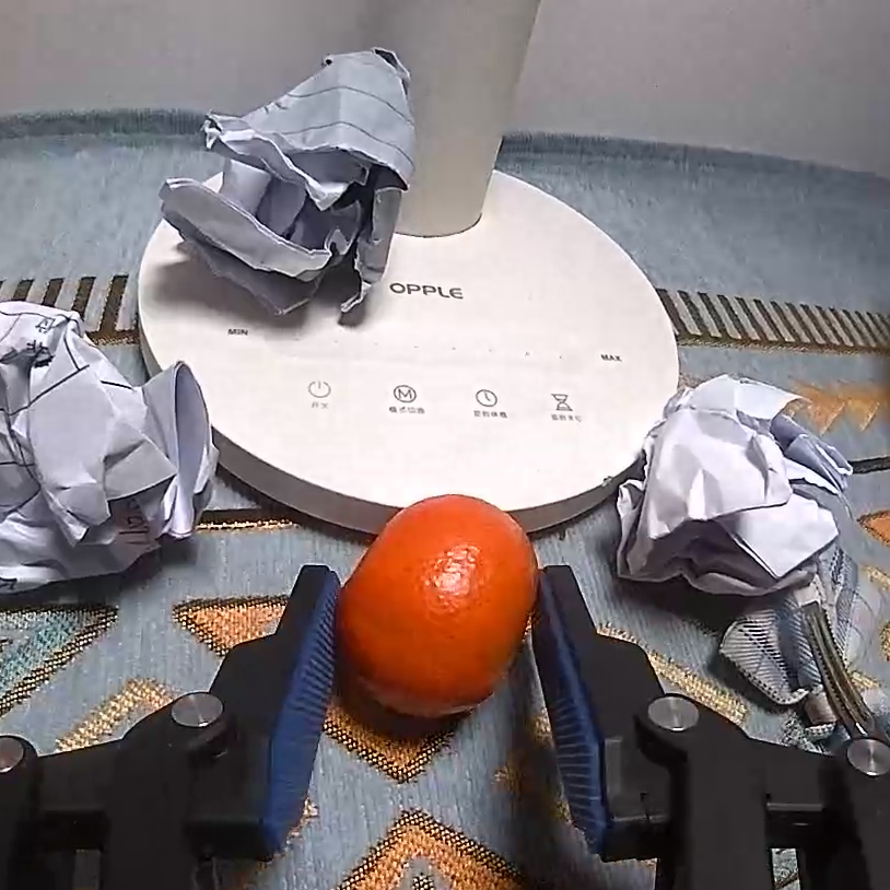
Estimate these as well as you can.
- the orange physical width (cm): 3.1
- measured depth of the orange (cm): 10.3
